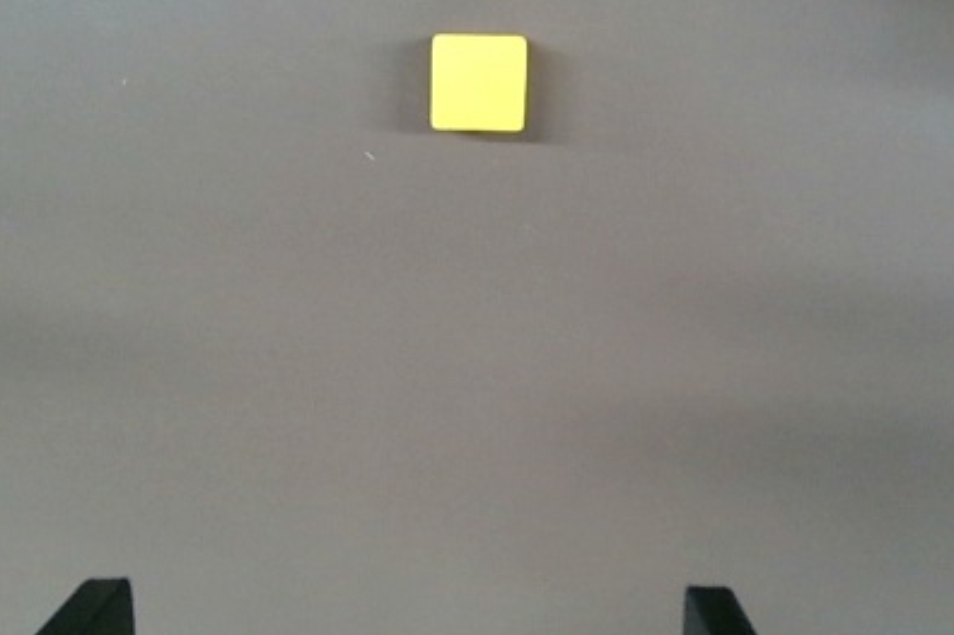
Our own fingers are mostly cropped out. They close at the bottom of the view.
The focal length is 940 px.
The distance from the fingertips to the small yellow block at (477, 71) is 364 mm.
